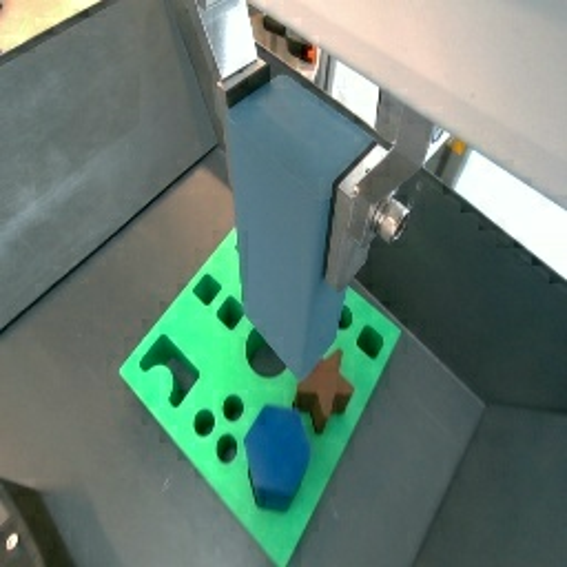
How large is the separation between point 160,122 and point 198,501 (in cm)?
41.6

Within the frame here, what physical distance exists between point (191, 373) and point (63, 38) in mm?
390

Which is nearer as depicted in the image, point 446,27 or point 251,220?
point 446,27

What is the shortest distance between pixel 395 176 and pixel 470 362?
0.379m

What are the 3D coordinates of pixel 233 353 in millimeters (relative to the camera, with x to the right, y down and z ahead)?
(-49, 59, 390)

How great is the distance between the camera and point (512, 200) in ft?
1.400

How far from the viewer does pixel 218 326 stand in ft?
1.320

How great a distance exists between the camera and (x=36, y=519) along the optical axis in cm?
33.4

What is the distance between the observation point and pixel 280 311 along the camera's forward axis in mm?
172

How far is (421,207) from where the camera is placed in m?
0.394

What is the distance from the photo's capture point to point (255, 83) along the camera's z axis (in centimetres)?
14.3

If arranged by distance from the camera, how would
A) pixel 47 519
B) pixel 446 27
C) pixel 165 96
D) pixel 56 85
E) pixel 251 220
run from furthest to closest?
pixel 165 96 > pixel 56 85 > pixel 47 519 > pixel 251 220 > pixel 446 27

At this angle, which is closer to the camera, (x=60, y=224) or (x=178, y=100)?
(x=60, y=224)

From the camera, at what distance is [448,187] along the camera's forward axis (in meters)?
0.368

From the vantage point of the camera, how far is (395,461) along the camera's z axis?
39.3 cm

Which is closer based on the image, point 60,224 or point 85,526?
point 85,526

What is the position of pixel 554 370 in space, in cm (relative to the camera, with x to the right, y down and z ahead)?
(28.8, 6.8, 35.5)

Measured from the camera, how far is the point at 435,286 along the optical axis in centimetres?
41.6

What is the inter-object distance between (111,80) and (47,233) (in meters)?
0.190

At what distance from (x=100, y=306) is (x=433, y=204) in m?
0.431

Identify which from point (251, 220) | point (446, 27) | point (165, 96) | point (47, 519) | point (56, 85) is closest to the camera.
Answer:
point (446, 27)

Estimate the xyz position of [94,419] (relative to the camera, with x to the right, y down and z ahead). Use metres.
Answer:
(-0.217, 0.121, 0.406)

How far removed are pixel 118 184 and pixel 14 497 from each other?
322mm
